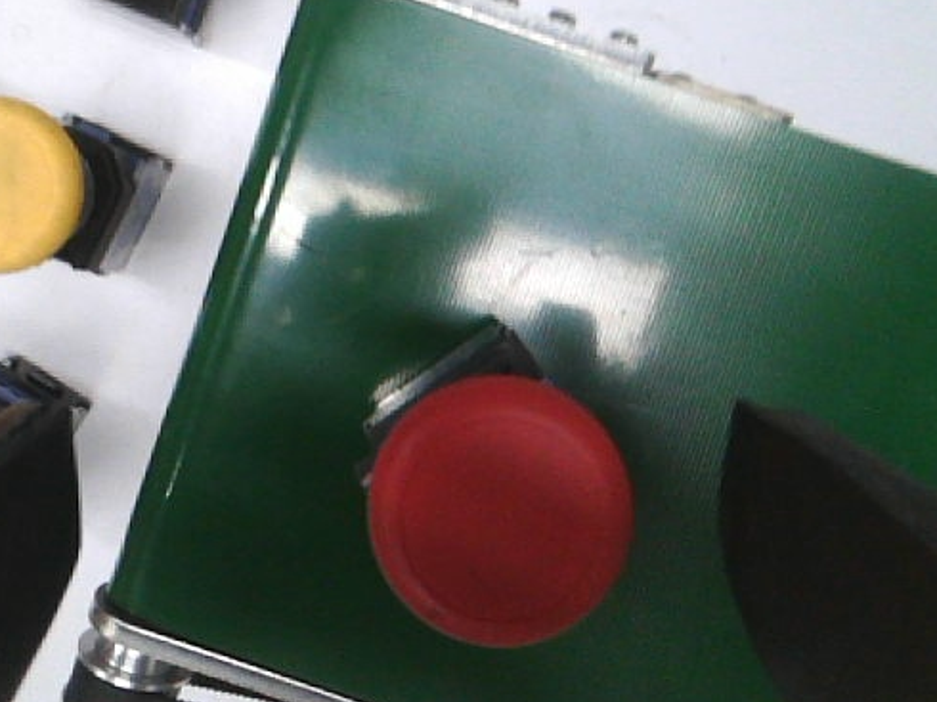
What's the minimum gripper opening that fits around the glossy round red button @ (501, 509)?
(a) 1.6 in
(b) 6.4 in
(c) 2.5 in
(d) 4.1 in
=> a
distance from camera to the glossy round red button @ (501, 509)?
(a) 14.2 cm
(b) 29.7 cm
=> a
